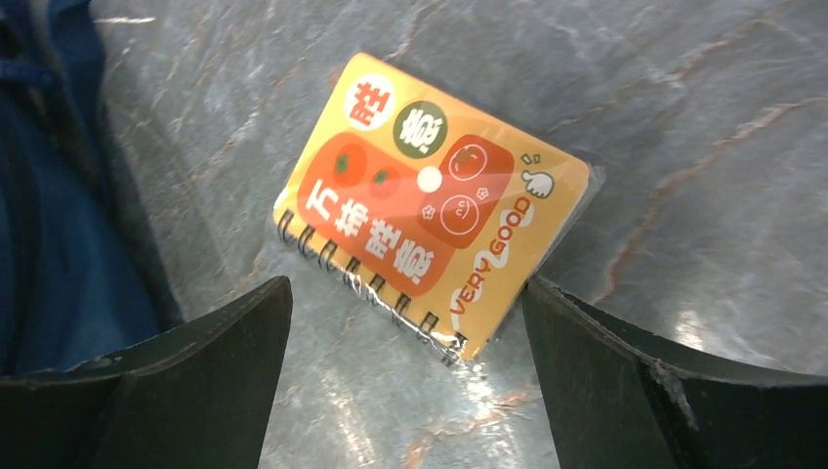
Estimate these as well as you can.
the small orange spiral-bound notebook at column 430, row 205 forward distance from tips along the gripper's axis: 2.6 centimeters.
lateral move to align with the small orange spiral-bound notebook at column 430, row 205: 0.8 centimeters right.
